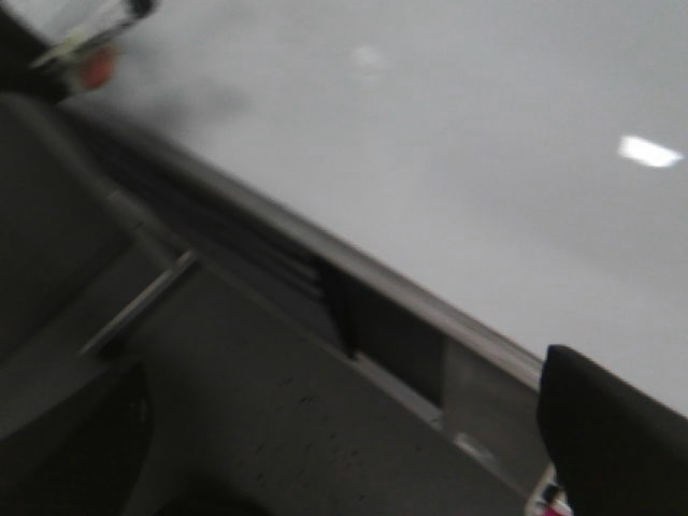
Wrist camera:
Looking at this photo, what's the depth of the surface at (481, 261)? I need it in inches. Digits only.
11.9
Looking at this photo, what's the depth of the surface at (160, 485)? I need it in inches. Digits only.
43.7
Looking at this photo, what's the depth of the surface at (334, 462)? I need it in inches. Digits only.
41.7
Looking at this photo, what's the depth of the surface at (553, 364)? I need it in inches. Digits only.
4.3
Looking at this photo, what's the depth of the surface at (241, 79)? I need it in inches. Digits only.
14.7
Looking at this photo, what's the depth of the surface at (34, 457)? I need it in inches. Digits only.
3.0
